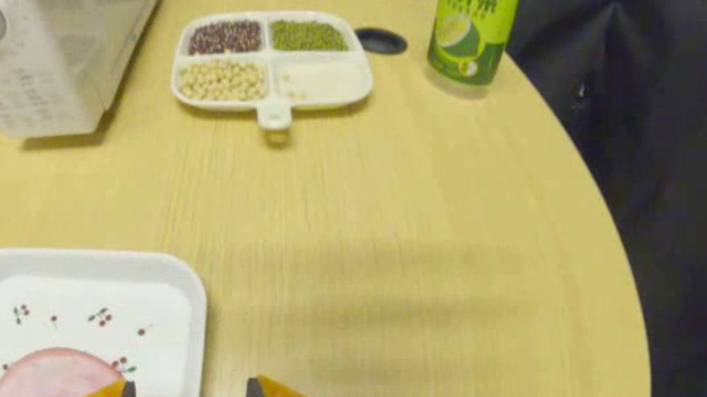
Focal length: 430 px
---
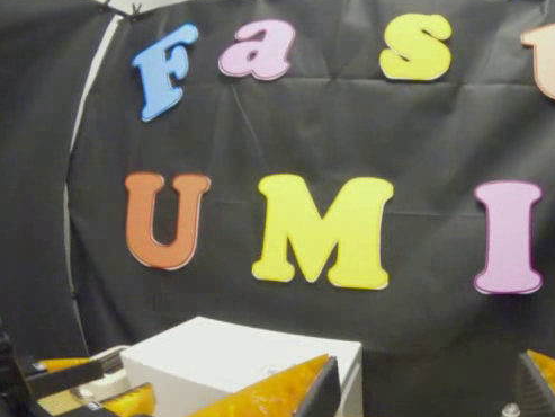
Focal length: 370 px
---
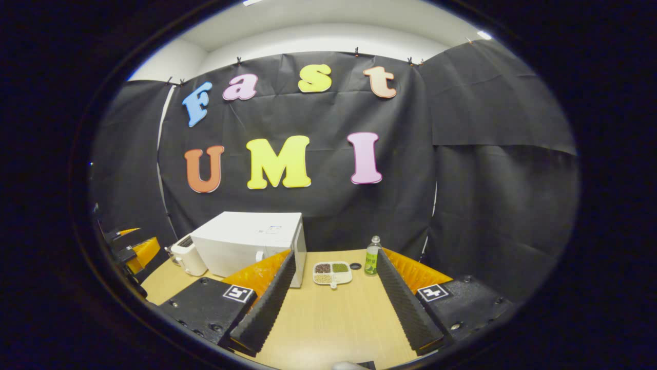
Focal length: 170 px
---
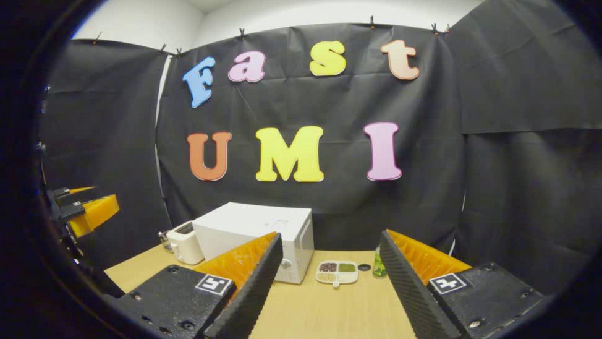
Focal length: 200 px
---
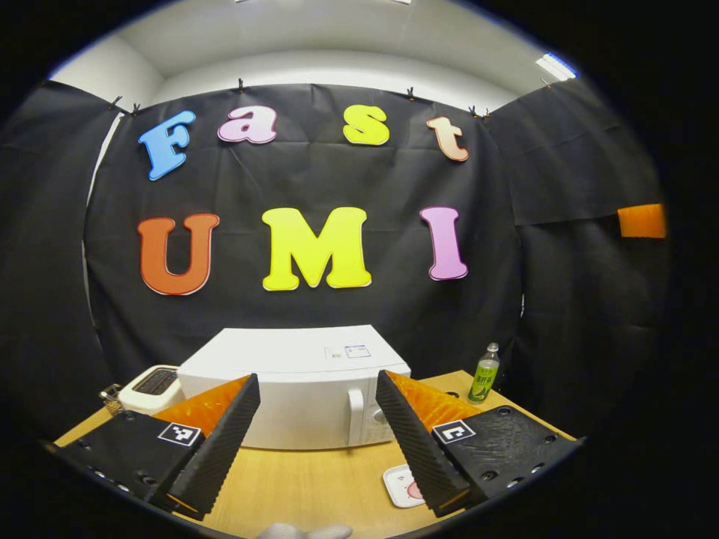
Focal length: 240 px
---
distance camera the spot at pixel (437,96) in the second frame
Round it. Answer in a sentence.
Its depth is about 0.82 m.

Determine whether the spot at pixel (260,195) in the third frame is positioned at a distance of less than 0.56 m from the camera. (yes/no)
No.

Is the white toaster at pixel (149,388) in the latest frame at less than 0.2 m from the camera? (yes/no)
No.

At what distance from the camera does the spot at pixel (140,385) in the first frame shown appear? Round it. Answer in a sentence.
The depth is 0.16 m.

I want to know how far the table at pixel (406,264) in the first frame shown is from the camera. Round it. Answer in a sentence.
Its depth is about 0.23 m.

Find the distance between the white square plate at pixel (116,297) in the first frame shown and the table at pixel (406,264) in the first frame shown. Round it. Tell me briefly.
Looks like 0.16 m.

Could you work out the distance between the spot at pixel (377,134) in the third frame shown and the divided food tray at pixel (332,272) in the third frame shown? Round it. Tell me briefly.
~0.79 m

